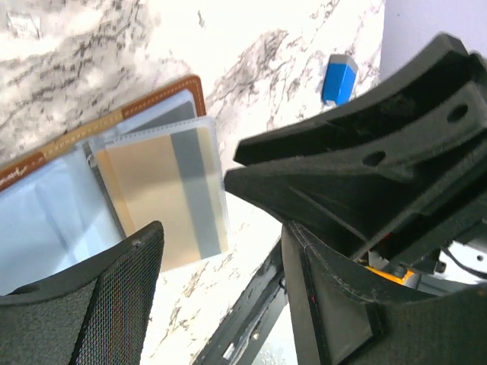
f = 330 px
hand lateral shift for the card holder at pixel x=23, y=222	Left: 7.5cm.
